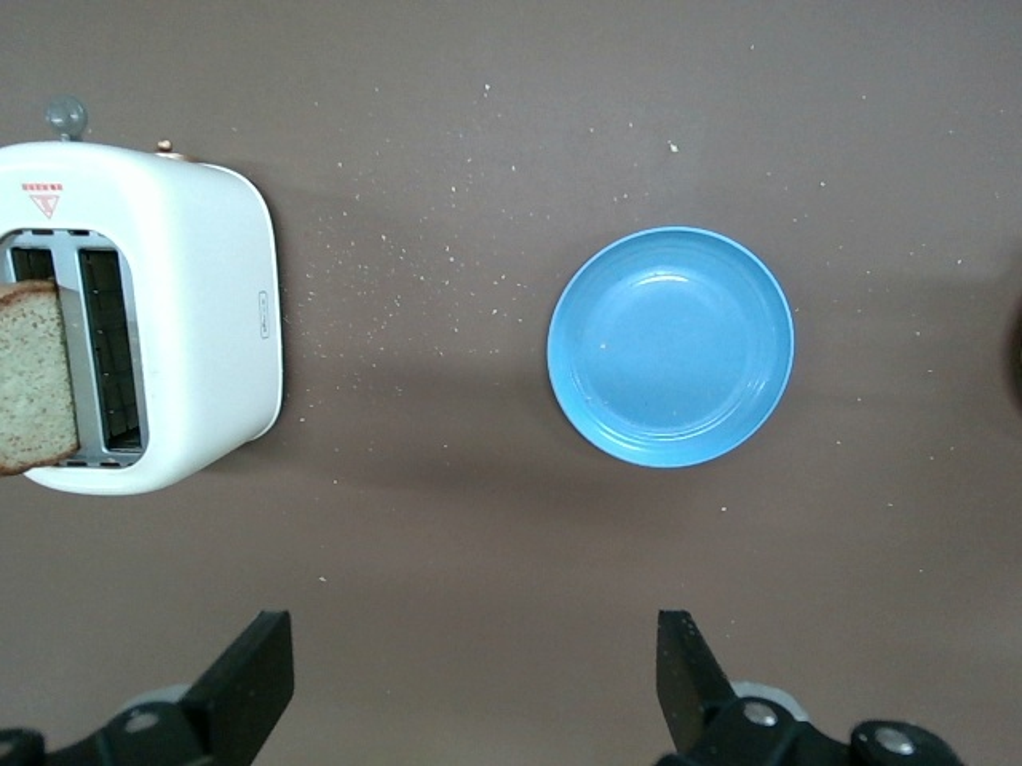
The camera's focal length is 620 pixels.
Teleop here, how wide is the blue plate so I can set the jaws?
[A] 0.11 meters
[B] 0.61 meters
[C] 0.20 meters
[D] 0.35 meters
[C]
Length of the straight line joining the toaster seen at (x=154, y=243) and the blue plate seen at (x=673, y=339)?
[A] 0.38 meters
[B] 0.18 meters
[A]
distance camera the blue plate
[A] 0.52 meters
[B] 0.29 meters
[A]
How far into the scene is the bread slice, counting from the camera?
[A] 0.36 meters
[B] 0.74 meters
[A]
